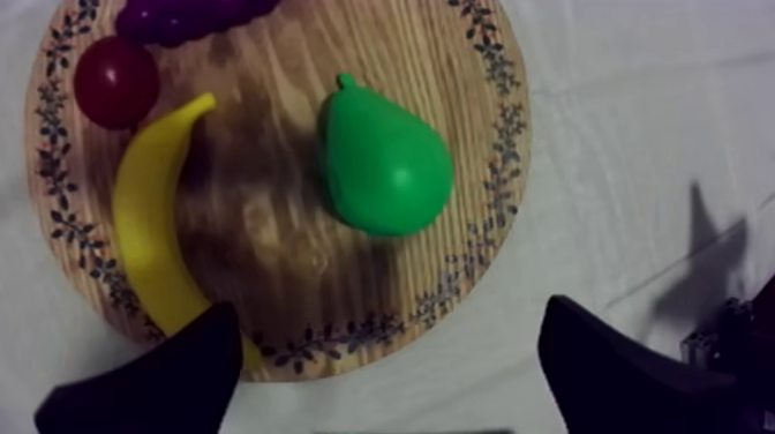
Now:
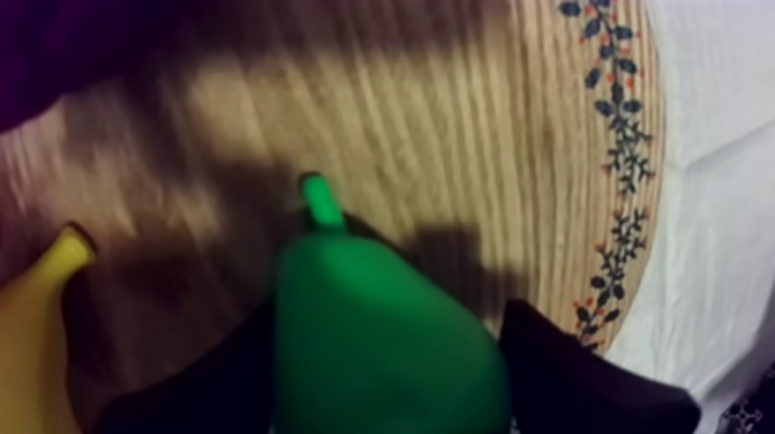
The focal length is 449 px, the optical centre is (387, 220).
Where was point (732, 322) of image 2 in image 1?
[649, 235]
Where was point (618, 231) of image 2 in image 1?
[504, 115]
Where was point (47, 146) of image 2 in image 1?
[200, 54]
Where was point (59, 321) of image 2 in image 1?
[188, 135]
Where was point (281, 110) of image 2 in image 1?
[321, 47]
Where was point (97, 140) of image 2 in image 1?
[229, 54]
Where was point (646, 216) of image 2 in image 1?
[521, 108]
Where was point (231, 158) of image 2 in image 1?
[296, 67]
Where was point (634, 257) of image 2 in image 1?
[520, 134]
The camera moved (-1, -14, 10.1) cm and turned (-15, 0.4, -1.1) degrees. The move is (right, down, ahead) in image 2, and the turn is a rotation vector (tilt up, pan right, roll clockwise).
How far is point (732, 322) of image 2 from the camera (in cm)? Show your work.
In image 1: (649, 235)
Lens distortion: too large to triangulate
Estimated depth ≈ 22.9 cm
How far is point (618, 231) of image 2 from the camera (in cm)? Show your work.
In image 1: (504, 115)
Lens distortion: too large to triangulate
Estimated depth ≈ 15.0 cm
